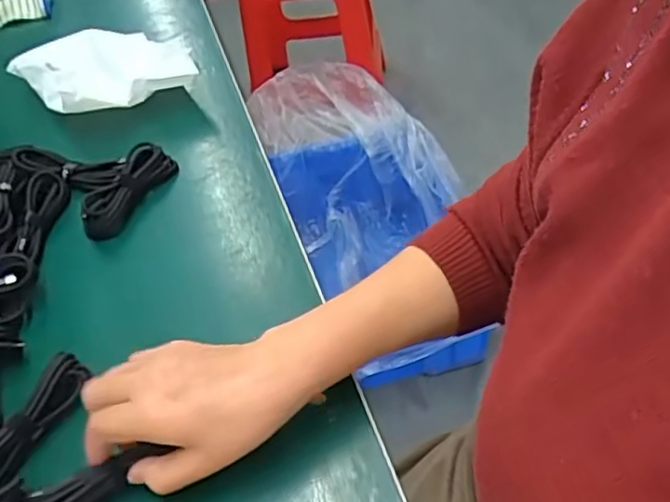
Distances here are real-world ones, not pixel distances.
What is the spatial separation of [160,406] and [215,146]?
0.37m

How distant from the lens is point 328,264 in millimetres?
1573

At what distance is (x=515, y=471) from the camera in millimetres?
250

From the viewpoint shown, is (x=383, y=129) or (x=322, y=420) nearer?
(x=322, y=420)

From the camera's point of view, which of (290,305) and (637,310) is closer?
(637,310)

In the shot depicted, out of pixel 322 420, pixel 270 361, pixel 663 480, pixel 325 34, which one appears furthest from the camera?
pixel 325 34

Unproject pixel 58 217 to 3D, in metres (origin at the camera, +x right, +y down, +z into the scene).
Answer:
(-0.258, -0.031, 0.611)

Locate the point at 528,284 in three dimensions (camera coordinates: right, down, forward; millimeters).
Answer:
(85, 14, 278)

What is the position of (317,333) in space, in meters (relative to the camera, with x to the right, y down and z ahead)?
(-0.011, 0.052, 0.404)

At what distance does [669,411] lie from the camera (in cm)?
20.5

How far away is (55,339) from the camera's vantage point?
530 millimetres

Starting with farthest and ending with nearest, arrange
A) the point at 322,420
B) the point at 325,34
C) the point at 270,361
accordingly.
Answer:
the point at 325,34
the point at 322,420
the point at 270,361

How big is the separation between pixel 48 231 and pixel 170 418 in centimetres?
30.0

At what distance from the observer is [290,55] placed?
90.26 inches

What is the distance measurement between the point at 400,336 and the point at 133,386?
6.70 inches

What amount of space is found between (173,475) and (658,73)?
0.33 meters

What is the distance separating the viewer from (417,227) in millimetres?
1596

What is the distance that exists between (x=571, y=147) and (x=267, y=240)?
0.33m

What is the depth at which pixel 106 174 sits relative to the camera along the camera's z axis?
0.62 meters

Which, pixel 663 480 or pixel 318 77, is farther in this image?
pixel 318 77

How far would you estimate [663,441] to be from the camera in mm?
206

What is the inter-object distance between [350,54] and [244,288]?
163.0 cm

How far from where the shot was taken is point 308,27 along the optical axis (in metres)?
2.20
